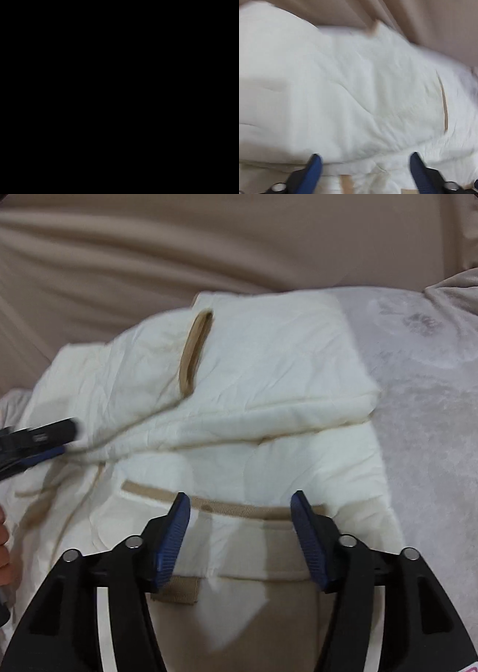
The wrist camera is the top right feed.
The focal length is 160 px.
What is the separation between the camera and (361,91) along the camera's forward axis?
23.4 centimetres

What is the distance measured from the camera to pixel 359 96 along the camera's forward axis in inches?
8.94

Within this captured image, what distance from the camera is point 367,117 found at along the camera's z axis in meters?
0.212

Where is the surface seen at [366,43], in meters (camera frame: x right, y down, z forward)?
(0.015, -0.108, 0.309)

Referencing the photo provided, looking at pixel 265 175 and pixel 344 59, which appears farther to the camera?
pixel 344 59

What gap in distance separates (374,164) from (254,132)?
0.144 meters

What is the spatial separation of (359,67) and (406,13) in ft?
0.735

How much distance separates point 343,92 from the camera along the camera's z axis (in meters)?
0.222

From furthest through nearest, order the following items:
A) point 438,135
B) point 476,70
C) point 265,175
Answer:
point 476,70
point 438,135
point 265,175

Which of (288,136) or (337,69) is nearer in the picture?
(288,136)

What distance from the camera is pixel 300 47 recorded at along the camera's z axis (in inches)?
9.94

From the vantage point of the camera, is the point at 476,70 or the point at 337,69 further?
the point at 476,70

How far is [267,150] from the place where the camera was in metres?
0.142

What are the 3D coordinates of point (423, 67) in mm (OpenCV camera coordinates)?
(135, -65, 312)

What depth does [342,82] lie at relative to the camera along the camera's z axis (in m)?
0.232

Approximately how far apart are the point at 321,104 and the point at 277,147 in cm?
7.8

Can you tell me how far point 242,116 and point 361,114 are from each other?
153 millimetres

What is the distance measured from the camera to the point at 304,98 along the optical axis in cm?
19.7

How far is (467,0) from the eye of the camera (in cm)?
31.0

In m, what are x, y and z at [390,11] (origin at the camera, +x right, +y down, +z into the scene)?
(0.076, -0.215, 0.353)

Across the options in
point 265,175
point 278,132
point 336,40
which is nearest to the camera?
point 265,175

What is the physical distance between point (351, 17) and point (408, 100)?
0.246 metres

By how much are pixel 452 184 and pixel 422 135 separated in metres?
0.155
